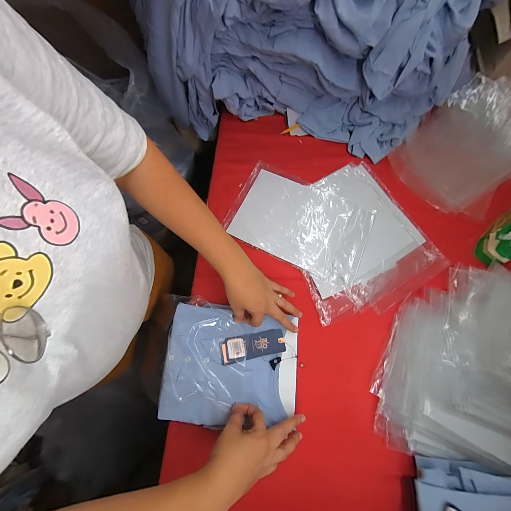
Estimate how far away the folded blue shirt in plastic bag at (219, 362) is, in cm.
45.7
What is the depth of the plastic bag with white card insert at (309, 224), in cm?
56.9
